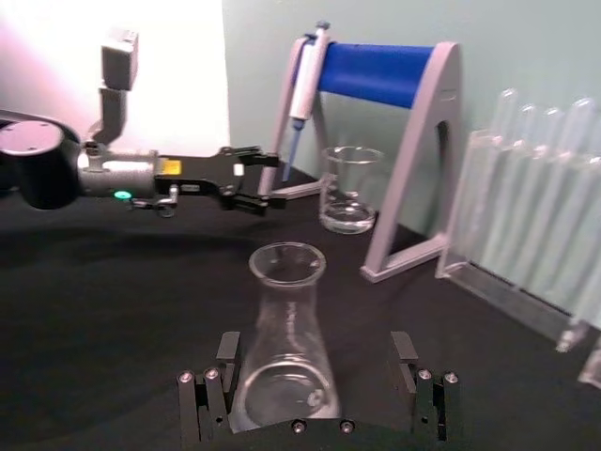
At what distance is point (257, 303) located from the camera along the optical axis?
0.42 metres

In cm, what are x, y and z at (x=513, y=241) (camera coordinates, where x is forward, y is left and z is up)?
(45.7, -26.7, -1.9)

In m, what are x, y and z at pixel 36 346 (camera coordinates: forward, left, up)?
(0.353, 0.252, -0.116)

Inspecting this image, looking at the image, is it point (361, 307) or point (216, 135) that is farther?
point (216, 135)

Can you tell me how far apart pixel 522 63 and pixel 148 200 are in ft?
1.47

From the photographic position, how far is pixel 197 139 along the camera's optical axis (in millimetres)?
1121

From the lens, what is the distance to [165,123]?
1.06 meters

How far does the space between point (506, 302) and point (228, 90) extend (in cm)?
93.4

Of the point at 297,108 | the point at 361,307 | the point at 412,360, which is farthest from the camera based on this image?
the point at 297,108

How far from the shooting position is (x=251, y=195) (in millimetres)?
418

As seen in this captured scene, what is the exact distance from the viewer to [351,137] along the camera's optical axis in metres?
0.68

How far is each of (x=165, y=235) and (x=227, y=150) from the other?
7.19 inches

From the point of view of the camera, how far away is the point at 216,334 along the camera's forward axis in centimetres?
37.2

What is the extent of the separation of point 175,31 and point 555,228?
38.34 inches

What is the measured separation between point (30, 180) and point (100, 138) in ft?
0.28

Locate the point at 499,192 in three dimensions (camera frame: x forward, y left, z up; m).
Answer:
(0.453, -0.247, 0.041)

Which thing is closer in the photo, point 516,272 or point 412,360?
point 412,360

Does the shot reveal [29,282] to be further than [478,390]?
Yes

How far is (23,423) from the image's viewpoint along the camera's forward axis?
284 mm

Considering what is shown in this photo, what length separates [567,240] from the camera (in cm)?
40.4

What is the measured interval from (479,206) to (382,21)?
1.067 ft

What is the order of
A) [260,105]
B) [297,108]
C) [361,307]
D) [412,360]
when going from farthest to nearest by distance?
[260,105]
[297,108]
[361,307]
[412,360]

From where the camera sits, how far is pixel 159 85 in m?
1.00
